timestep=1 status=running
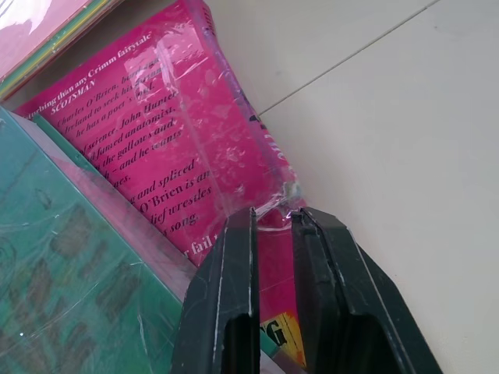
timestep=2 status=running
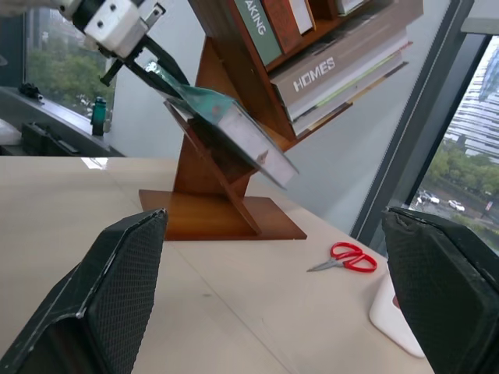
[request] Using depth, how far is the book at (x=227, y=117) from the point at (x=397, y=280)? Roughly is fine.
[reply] about 30 centimeters
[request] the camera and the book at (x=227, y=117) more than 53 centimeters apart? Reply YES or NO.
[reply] NO
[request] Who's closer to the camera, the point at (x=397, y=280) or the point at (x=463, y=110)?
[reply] the point at (x=397, y=280)
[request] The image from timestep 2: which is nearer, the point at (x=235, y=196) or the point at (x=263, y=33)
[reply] the point at (x=263, y=33)
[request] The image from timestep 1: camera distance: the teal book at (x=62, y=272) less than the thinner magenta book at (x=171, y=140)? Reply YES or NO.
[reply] YES
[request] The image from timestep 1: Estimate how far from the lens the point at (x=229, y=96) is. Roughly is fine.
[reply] about 13 centimeters
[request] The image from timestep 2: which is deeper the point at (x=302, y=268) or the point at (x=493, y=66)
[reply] the point at (x=493, y=66)
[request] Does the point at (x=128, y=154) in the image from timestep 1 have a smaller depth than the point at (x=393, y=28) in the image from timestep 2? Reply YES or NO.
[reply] YES
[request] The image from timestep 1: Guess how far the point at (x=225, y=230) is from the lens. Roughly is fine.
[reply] about 8 centimeters
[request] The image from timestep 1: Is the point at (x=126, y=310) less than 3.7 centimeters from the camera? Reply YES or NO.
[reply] NO
